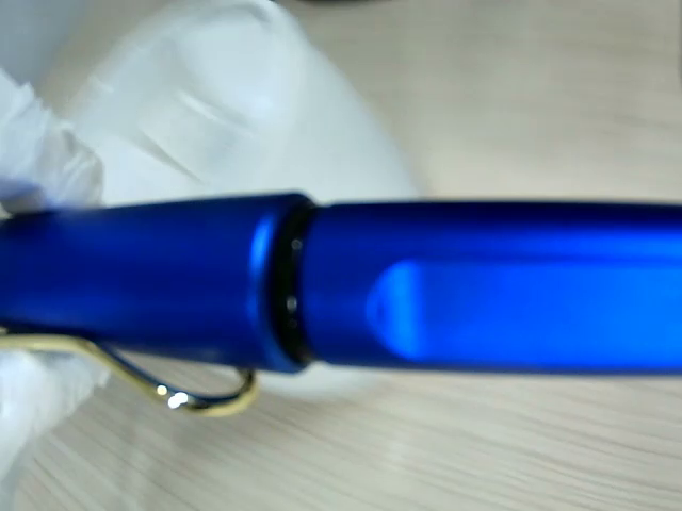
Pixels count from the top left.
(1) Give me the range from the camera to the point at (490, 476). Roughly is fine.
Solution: 0.15 metres.
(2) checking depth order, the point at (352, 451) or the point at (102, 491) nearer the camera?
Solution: The point at (352, 451).
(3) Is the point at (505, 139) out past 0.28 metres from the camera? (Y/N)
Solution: N.
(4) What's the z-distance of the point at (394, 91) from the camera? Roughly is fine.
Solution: 0.22 metres.
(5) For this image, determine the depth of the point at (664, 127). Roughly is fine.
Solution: 0.17 metres.
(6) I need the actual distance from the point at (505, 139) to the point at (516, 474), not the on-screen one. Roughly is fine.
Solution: 0.10 metres.
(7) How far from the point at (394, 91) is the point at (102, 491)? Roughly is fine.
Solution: 0.19 metres.
